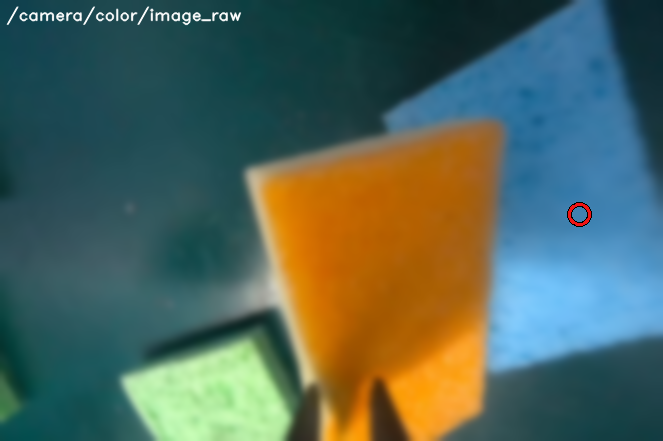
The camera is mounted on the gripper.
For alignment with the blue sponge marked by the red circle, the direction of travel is right.
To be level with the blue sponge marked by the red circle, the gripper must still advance 4.0 centimetres.
